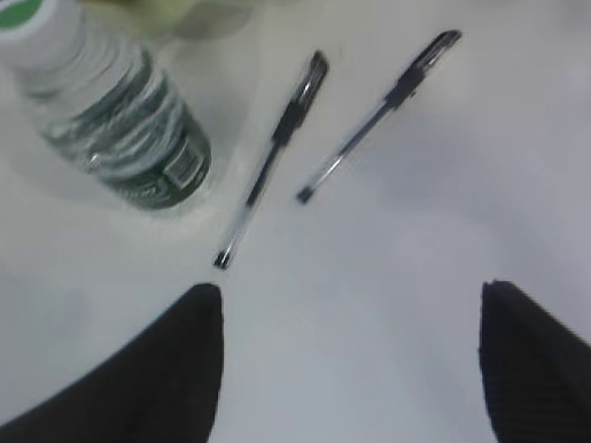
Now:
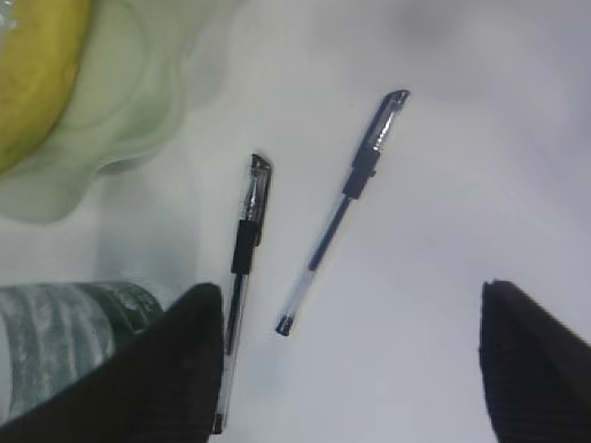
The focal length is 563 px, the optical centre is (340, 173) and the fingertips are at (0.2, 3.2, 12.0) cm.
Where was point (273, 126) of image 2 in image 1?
[339, 35]
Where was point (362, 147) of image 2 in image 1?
[410, 68]
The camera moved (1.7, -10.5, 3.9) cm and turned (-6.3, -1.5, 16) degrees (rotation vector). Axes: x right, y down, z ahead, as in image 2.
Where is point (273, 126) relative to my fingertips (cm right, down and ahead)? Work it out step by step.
In image 1: (339, 35)
Lens distortion: small
Without the rotation = (339, 35) rotated by (6.3, 1.5, -16) degrees = (306, -28)
Parallax in y = -28 − 126 = -154 px
Pixels from centre = -28 − 173 = -201 px
Depth = (focal length × move down − pixels from centre × move ahead) / parallax = (563 × (-10.5) − (-201) × 3.9) / (-154) = (-5911.5 − (-783.9)) / (-154) = -5127.6 / (-154) = 33.3 cm
Right of the camera = (x − centre x) × depth / focal length = (273 − 340) × 33.3 / 563 = -4.0 cm
Down from the camera = (y − centre y) × depth / focal length = (126 − 173) × 33.3 / 563 = -2.8 cm
Offset = (right, down, depth) − fingertips = (-4.0, -2.8, 33.3) − (0.2, 3.2, 12.0) = (-4.2, -6.0, 21.3) cm
Between the fingers? no
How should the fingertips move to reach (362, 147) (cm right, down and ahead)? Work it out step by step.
In image 1: (410, 68)
Lens distortion: small
Without the rotation = (410, 68) rotated by (6.3, 1.5, -16) degrees = (386, -15)
Parallax in y = -15 − 147 = -162 px
Pixels from centre = -15 − 173 = -188 px
Depth = (focal length × move down − pixels from centre × move ahead) / parallax = (563 × (-10.5) − (-188) × 3.9) / (-162) = (-5911.5 − (-733.2)) / (-162) = -5178.3 / (-162) = 32.0 cm
Right of the camera = (x − centre x) × depth / focal length = (362 − 340) × 32.0 / 563 = 1.3 cm
Down from the camera = (y − centre y) × depth / focal length = (147 − 173) × 32.0 / 563 = -1.5 cm
Offset = (right, down, depth) − fingertips = (1.3, -1.5, 32.0) − (0.2, 3.2, 12.0) = (1.1, -4.7, 20.0) cm
Between the fingers? no
